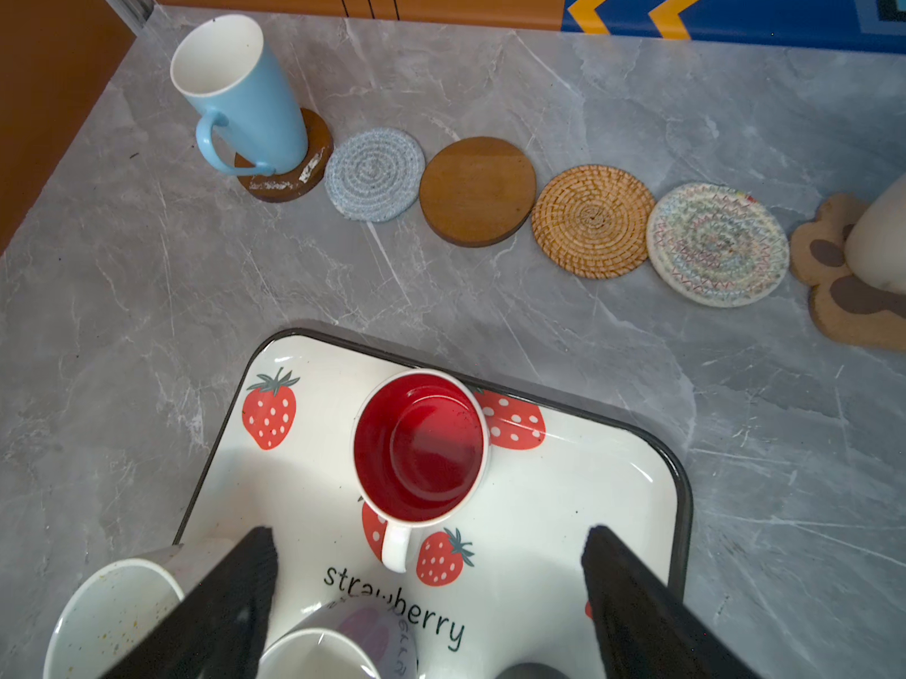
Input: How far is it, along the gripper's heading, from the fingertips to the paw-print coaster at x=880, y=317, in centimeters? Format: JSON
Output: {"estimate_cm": 18.7}
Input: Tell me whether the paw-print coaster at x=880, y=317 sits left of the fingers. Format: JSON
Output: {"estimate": false}
